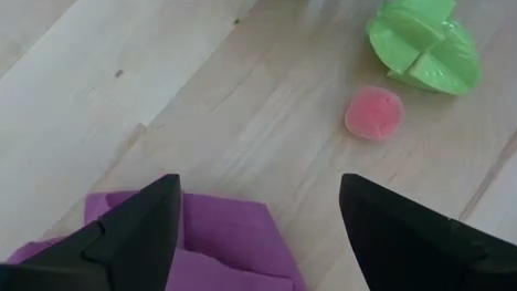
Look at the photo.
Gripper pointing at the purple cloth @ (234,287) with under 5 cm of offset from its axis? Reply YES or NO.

NO

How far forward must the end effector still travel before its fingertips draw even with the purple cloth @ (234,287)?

4.7 cm

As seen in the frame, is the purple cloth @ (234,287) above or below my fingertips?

below

